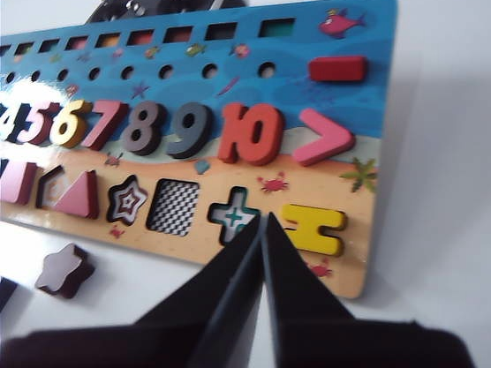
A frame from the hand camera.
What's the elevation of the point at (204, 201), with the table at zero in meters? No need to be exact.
0.02 metres
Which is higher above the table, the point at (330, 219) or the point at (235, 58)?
the point at (235, 58)
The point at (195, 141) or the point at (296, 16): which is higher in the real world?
the point at (296, 16)
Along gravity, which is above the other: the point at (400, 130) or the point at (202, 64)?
the point at (202, 64)
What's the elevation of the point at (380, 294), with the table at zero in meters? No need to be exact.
0.00 metres
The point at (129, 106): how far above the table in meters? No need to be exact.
0.04 metres
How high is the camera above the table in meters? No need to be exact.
0.20 metres
